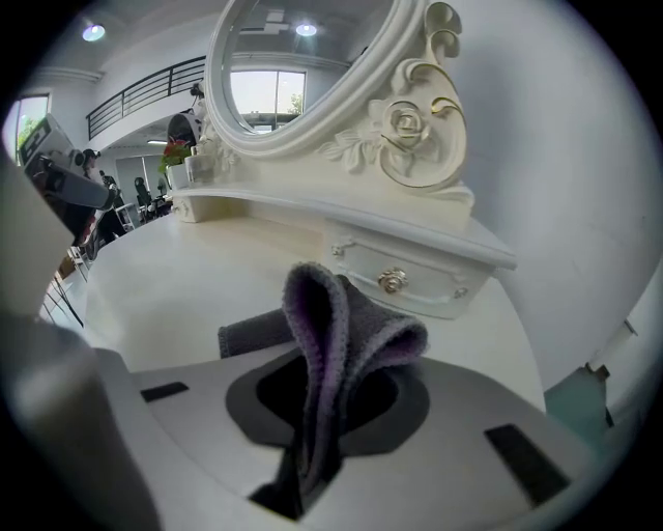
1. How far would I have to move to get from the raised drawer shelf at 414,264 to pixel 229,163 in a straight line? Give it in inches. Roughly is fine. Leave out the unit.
19
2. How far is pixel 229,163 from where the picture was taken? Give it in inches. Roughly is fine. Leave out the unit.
13
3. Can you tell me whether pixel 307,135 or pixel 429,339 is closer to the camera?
pixel 429,339
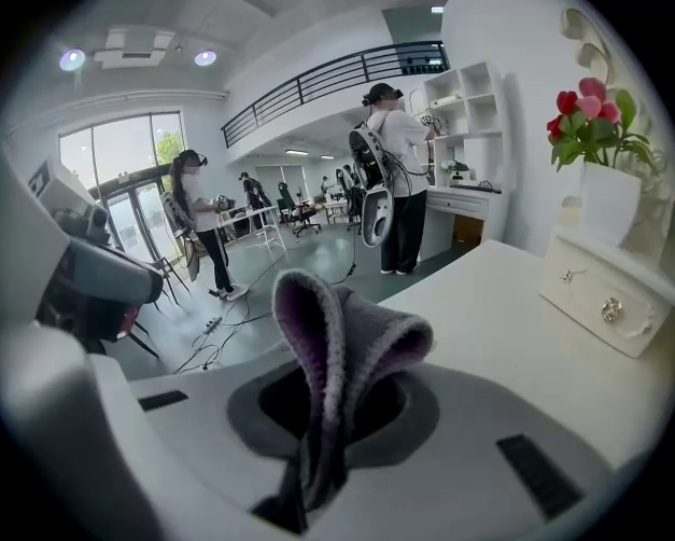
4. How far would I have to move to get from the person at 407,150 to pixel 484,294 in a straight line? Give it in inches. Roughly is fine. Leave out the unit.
50
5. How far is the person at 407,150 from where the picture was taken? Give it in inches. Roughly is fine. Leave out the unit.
38
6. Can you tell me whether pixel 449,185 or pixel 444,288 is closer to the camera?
pixel 444,288
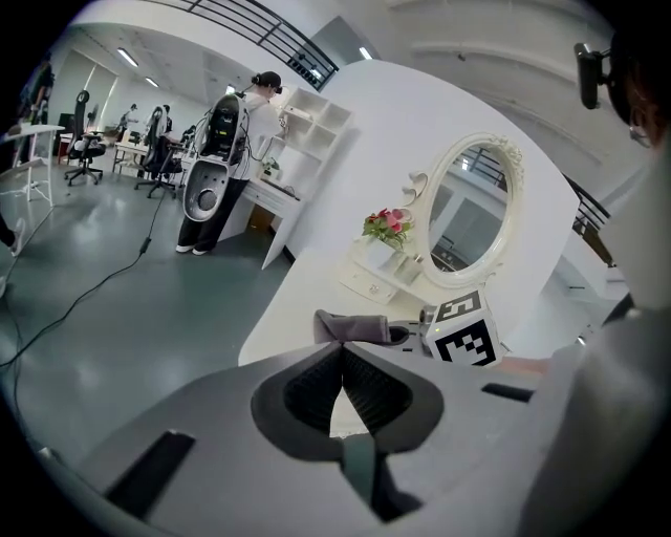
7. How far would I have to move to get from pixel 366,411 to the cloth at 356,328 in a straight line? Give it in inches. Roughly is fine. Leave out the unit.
6
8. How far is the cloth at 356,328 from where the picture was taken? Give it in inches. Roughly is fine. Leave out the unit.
9
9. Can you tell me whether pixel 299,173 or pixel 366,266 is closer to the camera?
pixel 366,266
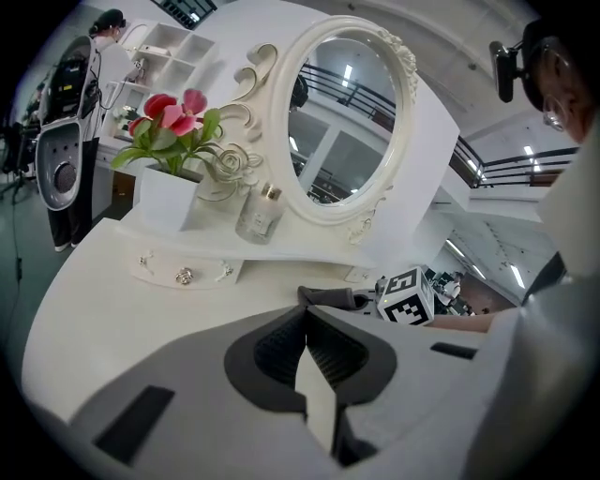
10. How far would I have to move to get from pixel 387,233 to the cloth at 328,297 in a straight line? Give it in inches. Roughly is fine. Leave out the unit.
24
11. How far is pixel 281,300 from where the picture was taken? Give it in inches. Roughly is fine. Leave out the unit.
11
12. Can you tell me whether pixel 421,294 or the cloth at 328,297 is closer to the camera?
pixel 421,294
